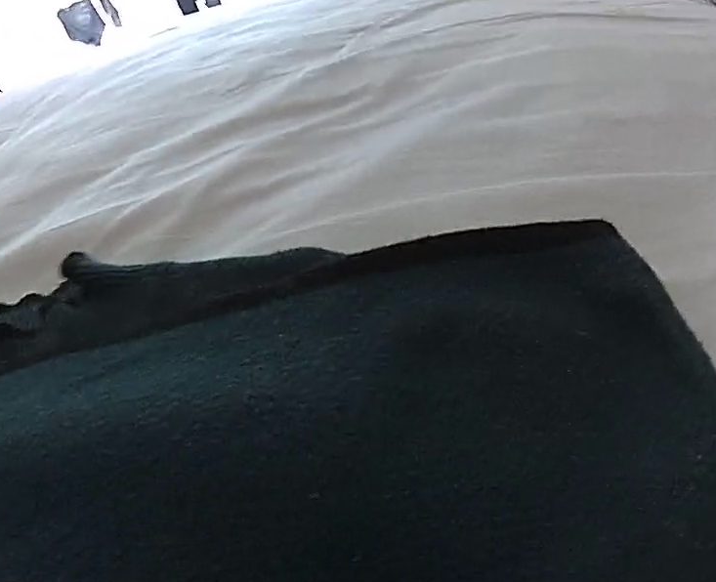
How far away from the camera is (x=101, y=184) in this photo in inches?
14.50

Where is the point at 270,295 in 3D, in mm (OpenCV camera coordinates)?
(-28, 1, 190)

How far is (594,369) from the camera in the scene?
14.7 cm

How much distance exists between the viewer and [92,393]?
165mm

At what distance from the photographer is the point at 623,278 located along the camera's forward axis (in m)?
0.17

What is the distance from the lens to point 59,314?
204 millimetres

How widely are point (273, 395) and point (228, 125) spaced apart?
0.30 meters

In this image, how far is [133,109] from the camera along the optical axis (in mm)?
534

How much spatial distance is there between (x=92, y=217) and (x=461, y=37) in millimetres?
364

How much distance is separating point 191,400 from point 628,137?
0.27 meters

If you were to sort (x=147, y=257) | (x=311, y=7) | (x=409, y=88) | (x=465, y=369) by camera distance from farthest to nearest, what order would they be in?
(x=311, y=7), (x=409, y=88), (x=147, y=257), (x=465, y=369)

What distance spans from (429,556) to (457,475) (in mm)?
20

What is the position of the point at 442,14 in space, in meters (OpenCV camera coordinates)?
(0.106, -0.304, 0.603)

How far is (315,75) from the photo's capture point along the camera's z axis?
1.543ft

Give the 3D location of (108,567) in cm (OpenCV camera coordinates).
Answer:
(-5.6, 6.2, 11.6)

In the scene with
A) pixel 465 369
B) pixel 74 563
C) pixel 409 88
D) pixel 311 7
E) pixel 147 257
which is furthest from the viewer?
pixel 311 7

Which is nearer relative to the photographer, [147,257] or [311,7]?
[147,257]

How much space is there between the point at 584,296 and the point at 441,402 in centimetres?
6.1

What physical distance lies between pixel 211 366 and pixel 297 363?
26 millimetres

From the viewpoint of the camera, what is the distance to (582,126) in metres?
0.31

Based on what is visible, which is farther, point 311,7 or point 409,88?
point 311,7

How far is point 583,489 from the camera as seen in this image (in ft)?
0.40

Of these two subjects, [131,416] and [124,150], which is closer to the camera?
[131,416]
